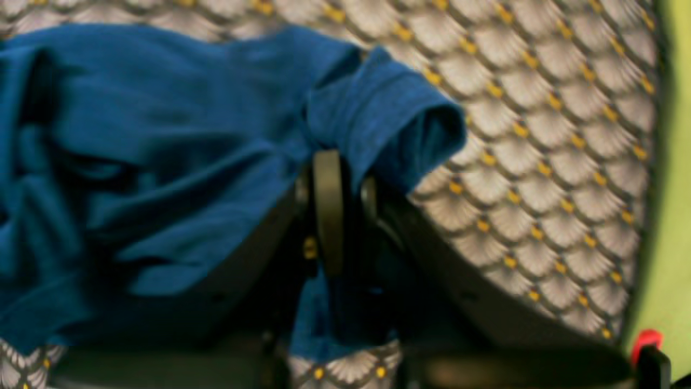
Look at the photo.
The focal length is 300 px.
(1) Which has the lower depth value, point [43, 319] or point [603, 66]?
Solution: point [43, 319]
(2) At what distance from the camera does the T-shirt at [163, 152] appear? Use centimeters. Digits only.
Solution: 13.3
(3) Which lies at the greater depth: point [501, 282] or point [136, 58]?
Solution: point [501, 282]
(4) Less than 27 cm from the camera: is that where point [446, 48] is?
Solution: Yes.
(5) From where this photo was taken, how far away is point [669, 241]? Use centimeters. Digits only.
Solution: 19.7
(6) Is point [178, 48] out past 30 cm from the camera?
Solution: No.
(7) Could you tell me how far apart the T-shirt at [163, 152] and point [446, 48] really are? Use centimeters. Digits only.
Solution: 15.4
